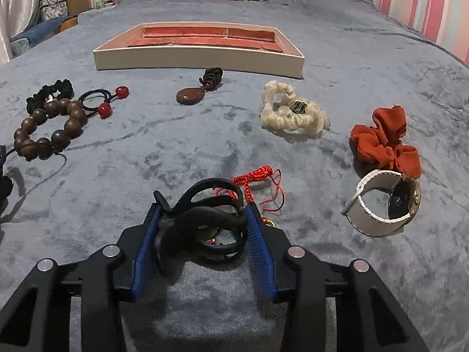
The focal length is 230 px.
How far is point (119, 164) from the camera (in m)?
0.177
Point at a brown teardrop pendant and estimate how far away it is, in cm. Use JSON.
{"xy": [187, 95], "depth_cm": 24.7}
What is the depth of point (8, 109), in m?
0.264
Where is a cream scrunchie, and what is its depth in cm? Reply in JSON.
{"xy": [314, 120], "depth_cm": 19.9}
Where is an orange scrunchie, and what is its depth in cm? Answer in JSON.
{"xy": [381, 148], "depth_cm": 15.4}
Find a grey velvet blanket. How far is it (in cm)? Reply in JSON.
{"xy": [202, 334], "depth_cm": 8.8}
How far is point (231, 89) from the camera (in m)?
0.274
